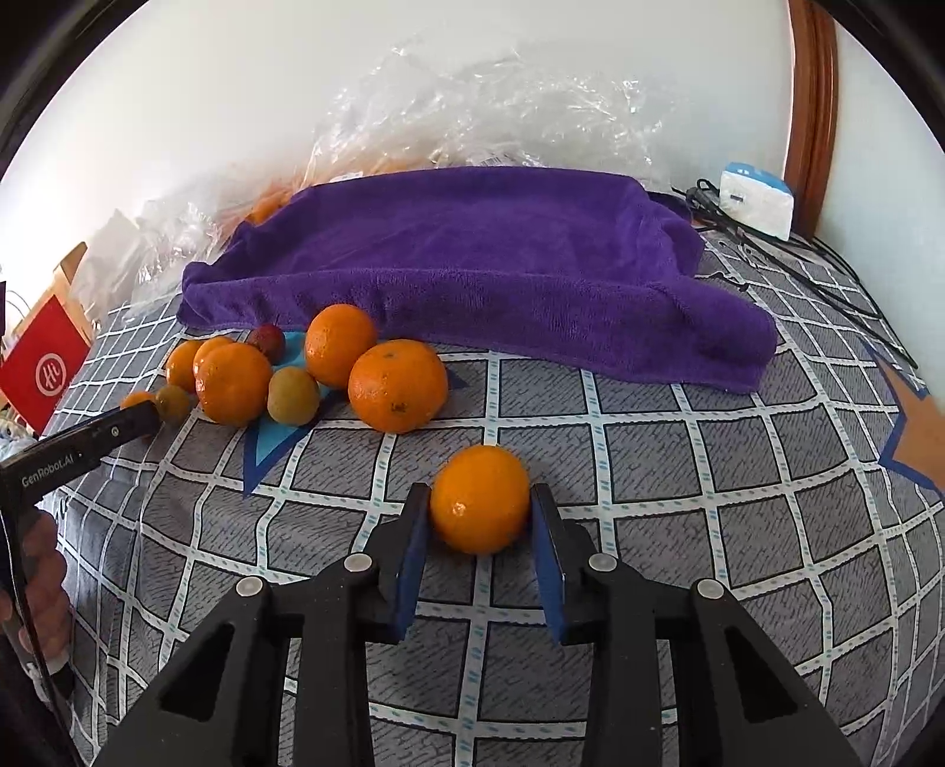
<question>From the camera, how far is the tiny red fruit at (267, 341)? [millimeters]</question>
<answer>About 179 mm.</answer>
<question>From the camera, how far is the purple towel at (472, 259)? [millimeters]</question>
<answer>About 227 mm.</answer>
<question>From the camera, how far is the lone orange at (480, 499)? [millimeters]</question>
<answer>About 99 mm.</answer>
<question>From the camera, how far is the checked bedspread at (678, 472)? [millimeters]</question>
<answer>About 124 mm.</answer>
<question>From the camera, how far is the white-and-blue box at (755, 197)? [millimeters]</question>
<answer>About 254 mm.</answer>
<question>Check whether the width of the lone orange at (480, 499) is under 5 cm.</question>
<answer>Yes.</answer>
